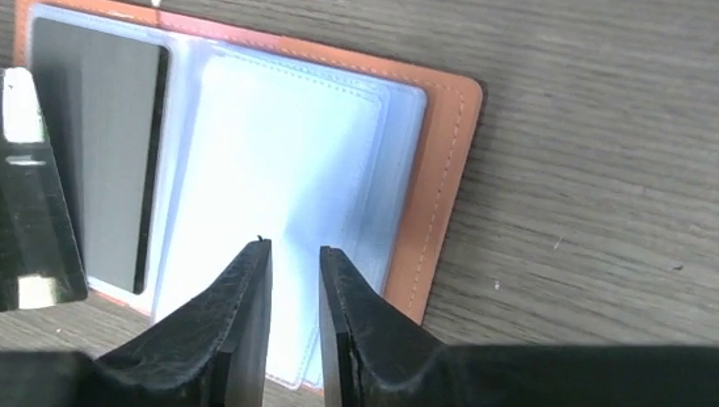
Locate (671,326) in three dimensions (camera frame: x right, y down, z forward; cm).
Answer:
(7.7, 3.1, 15.0)

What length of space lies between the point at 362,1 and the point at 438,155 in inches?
1.84

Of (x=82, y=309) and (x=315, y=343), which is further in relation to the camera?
(x=82, y=309)

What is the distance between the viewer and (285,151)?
16.5 cm

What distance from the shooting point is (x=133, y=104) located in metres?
0.175

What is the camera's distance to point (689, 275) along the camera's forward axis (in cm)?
14.6

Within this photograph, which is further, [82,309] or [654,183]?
[82,309]

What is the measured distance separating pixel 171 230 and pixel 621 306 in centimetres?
13.3

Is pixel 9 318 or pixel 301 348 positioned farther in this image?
pixel 9 318

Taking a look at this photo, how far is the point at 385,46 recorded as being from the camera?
0.156 m

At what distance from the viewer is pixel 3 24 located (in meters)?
0.193

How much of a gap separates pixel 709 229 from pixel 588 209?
26 millimetres

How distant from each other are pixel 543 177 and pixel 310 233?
0.066 meters

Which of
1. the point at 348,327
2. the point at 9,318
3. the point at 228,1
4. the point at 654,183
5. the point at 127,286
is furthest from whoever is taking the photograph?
the point at 9,318

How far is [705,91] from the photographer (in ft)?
0.451

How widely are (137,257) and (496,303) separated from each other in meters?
0.117

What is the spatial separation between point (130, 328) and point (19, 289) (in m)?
0.041

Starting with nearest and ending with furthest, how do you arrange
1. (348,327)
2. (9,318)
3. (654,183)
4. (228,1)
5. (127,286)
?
(348,327), (654,183), (228,1), (127,286), (9,318)

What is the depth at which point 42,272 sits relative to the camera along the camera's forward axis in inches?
7.47

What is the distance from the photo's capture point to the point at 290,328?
17.8cm

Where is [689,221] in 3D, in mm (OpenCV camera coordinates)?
(79, 4, 144)

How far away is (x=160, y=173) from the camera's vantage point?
7.02 inches

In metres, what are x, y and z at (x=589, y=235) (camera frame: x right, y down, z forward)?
(0.058, 0.008, 0.151)
